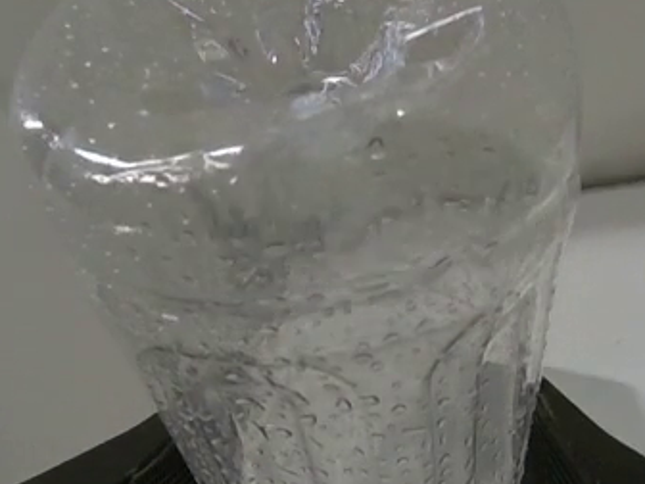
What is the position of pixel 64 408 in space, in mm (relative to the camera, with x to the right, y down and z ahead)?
(-306, 200, 926)

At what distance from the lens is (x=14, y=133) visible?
0.913 metres

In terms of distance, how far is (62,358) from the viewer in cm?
93.1

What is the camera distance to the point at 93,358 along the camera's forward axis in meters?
0.957

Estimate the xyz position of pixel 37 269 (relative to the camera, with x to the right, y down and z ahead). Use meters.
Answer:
(-0.329, 0.034, 0.919)

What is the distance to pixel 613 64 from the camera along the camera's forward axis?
597mm

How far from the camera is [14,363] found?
89.1 centimetres

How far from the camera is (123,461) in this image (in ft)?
0.318

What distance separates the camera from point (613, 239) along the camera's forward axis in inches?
27.89

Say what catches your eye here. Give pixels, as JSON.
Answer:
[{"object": "bottle", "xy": [336, 300]}]

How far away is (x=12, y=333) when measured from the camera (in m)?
0.894
